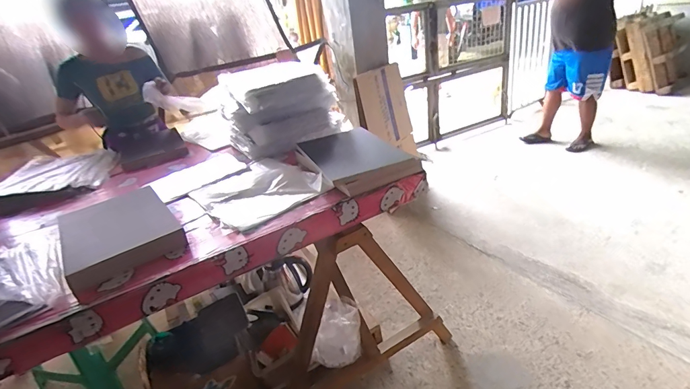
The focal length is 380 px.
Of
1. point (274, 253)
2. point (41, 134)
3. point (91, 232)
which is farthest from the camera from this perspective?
point (41, 134)

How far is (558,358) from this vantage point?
148.1 centimetres

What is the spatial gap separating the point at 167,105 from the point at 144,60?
12.02 inches

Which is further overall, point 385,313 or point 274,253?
point 385,313

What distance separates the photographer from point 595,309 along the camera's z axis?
166.2 cm

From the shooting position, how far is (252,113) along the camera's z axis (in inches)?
52.29

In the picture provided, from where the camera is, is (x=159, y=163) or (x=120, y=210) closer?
(x=120, y=210)

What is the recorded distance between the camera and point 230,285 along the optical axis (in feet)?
5.835

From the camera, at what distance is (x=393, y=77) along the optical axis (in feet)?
8.548

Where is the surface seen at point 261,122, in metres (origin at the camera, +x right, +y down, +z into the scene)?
(-0.301, -0.259, 1.376)

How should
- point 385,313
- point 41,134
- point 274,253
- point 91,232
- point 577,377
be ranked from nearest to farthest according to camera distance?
point 274,253 < point 91,232 < point 577,377 < point 385,313 < point 41,134

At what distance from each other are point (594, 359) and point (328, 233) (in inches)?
47.59

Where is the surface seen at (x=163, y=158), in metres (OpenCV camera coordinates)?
(-0.754, -0.150, 1.581)

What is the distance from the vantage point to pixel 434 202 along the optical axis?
2.628 meters

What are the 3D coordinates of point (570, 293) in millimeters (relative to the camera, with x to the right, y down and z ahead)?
(1047, 457, 1762)

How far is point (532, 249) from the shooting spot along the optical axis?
6.845 feet

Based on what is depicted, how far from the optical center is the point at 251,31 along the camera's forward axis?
242.8 centimetres

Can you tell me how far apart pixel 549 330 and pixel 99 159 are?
2031 mm

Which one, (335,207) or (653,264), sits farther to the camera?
(653,264)

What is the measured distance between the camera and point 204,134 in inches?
69.93

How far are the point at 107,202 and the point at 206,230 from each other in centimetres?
39.8

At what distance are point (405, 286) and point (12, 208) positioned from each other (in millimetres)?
1406

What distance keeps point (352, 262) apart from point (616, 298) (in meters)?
1.293
